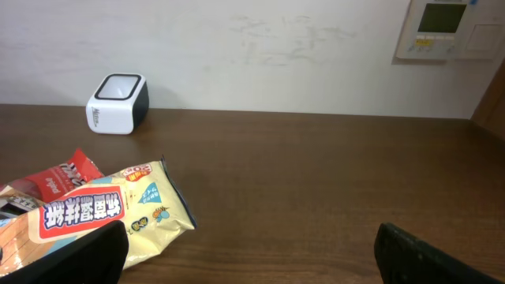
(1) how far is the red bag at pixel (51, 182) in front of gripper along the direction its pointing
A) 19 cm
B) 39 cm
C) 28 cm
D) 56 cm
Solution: A
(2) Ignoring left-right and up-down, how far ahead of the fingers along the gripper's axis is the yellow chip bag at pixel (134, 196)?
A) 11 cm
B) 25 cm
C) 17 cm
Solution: C
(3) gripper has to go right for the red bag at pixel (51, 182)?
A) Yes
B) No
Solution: B
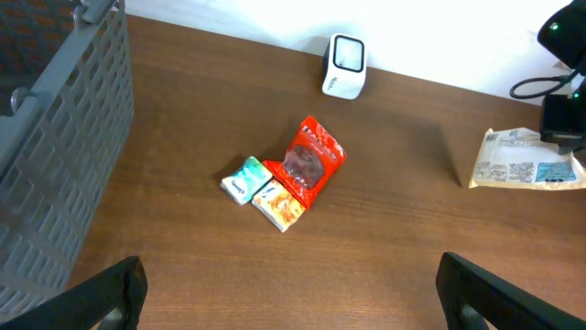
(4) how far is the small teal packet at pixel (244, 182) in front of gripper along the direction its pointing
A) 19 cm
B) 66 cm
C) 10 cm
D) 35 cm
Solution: D
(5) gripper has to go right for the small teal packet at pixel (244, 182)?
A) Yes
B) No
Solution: B
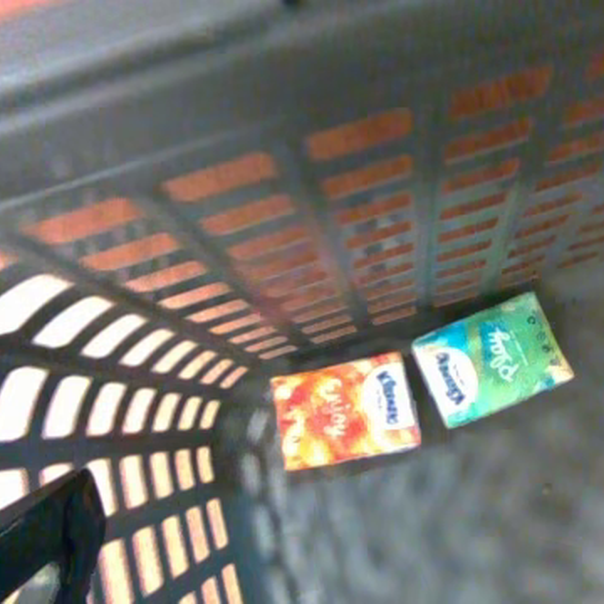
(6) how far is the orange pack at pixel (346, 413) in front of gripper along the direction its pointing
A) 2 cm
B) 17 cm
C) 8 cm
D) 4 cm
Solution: B
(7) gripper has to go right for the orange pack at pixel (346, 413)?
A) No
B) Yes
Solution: A
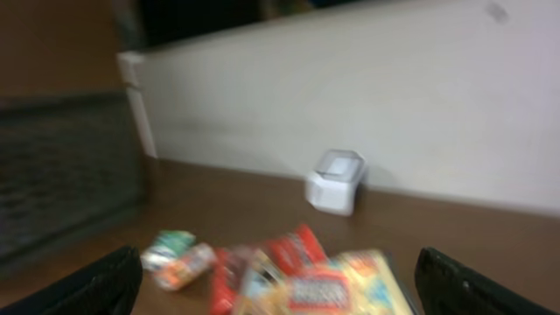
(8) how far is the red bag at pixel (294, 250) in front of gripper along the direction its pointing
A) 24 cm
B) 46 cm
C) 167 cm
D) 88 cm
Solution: A
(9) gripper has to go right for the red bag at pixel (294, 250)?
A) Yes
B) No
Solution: A
